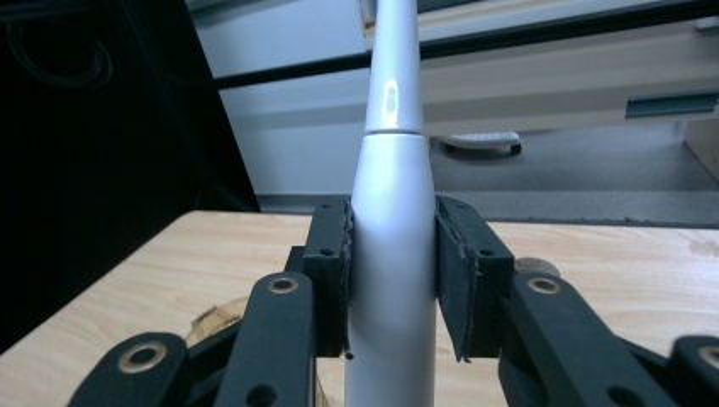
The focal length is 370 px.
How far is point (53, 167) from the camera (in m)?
1.125
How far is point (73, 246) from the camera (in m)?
1.189
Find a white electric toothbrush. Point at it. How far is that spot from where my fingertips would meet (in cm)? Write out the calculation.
Where the fingertips would meet: at (388, 224), depth ≈ 11.2 cm
White electric toothbrush: at (392, 314), depth ≈ 9.1 cm
Ahead = object depth − fingertip depth = 9.1 − 11.2 = -2.1 cm
Right of the fingertips ≈ -0.1 cm
Down from the fingertips ≈ 2.1 cm
Distance = √(ahead² + right² + down²) = √((-2.1)² + (-0.1)² + 2.1²) = 3.0 cm
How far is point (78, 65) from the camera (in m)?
1.161
